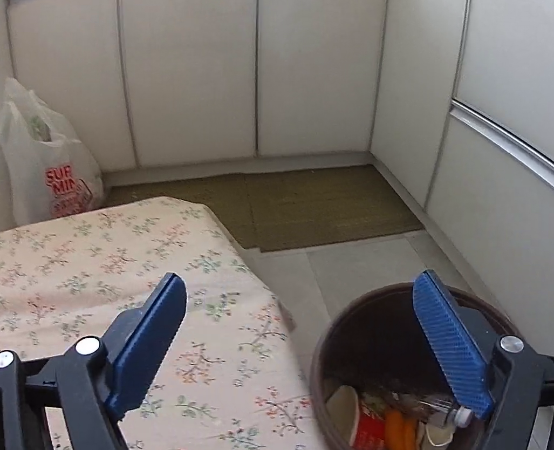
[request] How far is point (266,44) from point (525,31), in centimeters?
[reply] 69.7
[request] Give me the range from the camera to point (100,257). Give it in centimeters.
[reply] 46.5
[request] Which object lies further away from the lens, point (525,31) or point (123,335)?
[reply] point (525,31)
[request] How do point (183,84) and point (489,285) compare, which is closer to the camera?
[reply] point (489,285)
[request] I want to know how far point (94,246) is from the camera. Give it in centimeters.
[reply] 48.1
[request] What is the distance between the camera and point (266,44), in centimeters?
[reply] 86.1
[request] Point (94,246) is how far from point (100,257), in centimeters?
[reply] 3.1
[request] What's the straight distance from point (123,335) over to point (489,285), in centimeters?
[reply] 73.5
